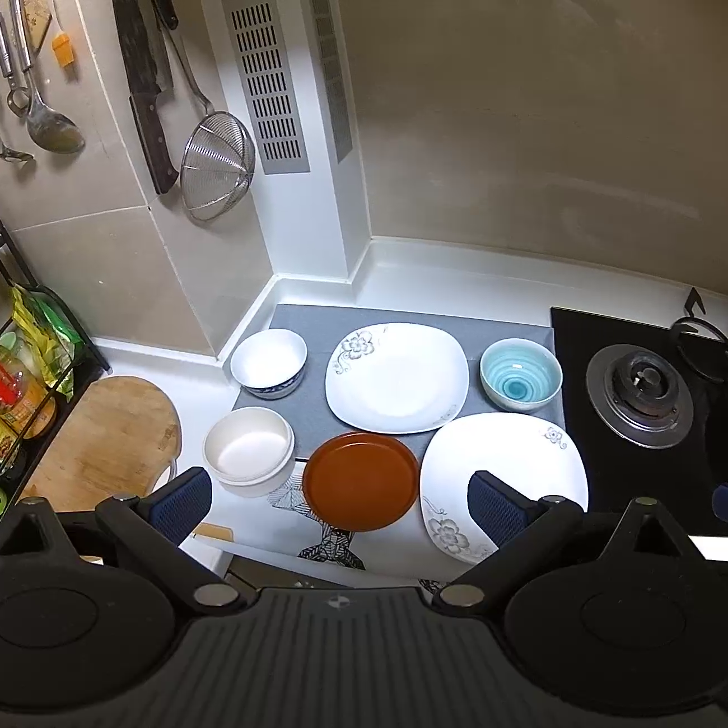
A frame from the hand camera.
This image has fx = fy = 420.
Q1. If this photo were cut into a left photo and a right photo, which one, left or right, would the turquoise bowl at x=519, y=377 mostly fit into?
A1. right

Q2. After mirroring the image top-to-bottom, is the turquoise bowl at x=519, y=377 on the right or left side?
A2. right

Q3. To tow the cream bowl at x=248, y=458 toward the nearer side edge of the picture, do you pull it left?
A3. yes

